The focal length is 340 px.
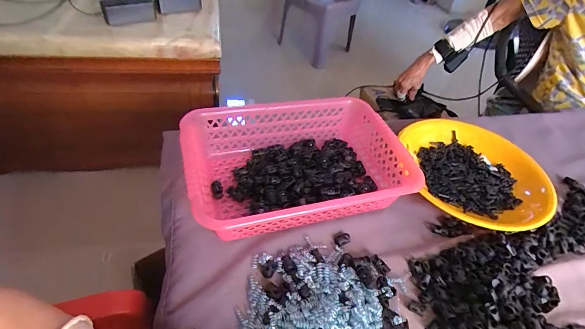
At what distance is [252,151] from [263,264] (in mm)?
200

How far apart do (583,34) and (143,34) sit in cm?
104.8

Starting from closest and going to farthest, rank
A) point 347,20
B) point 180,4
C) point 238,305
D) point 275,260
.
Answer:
point 238,305, point 275,260, point 180,4, point 347,20

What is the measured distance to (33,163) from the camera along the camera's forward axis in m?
1.079

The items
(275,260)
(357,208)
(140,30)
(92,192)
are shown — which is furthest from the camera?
(92,192)

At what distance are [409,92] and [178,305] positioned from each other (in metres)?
0.915

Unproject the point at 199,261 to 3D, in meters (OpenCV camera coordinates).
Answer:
(-0.114, 0.118, 0.409)

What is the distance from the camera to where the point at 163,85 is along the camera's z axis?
0.900 metres

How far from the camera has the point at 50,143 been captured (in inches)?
40.91

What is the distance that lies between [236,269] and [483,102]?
97.1cm

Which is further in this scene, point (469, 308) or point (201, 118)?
point (201, 118)

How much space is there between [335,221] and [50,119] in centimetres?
92.4

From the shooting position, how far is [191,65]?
865mm

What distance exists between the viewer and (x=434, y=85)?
1046mm

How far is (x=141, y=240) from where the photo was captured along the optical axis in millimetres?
1431

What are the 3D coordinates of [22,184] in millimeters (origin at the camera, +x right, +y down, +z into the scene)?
(-902, 66, 1120)

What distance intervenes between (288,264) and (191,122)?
0.805ft

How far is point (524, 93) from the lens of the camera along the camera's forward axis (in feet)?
3.198

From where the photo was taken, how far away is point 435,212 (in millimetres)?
511

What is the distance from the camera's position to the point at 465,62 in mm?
994

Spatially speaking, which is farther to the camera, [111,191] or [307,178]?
[111,191]

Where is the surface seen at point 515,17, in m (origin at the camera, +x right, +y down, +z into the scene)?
(0.608, -0.401, 0.914)

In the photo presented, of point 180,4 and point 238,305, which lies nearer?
point 238,305
